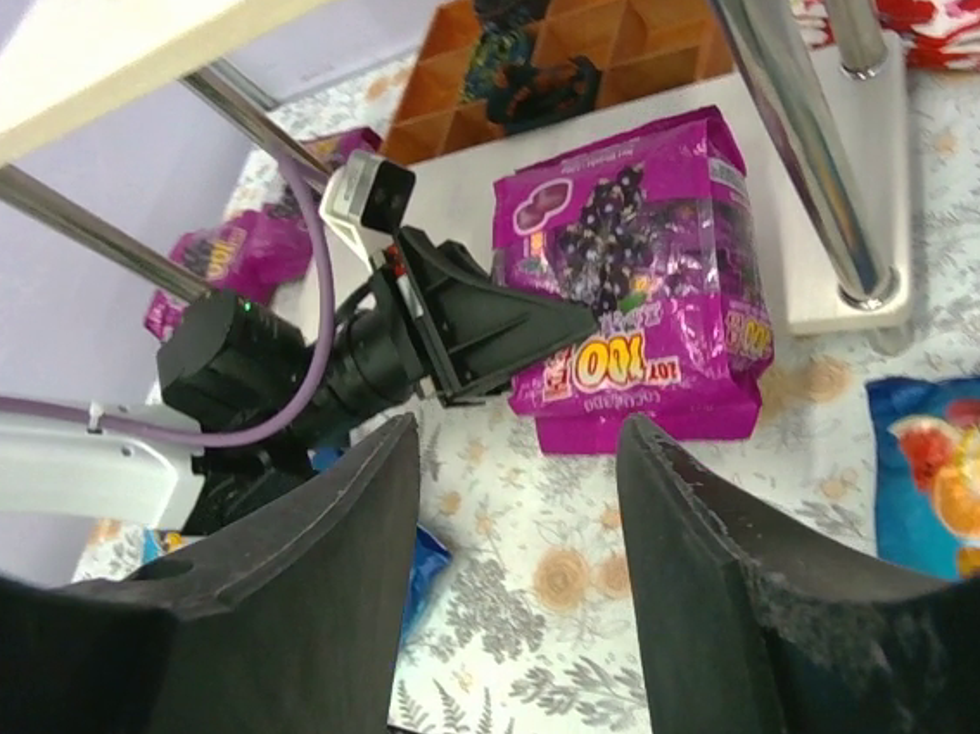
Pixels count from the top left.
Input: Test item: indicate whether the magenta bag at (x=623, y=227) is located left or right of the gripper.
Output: right
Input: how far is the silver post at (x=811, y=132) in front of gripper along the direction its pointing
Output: 16.4 centimeters
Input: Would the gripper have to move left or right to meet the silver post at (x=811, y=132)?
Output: right
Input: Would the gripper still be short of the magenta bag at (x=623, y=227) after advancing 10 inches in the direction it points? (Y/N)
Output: N
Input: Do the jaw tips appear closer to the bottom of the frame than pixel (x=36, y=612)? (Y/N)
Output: N
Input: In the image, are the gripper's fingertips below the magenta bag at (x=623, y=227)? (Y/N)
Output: Y
